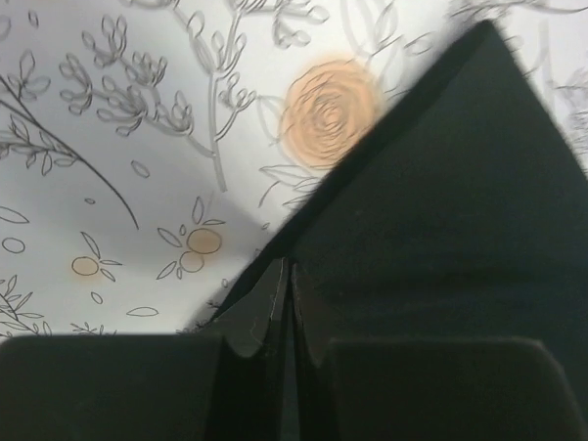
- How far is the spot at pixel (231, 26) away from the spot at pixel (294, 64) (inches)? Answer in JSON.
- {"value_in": 0.9}
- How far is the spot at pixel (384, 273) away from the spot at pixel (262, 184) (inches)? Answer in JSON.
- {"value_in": 2.8}
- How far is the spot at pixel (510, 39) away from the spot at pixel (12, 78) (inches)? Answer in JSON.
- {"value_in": 6.5}
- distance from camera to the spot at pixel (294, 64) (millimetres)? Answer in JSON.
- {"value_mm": 124}
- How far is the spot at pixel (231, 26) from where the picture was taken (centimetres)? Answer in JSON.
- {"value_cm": 11.4}
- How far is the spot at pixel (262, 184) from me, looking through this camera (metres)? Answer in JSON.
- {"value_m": 0.140}
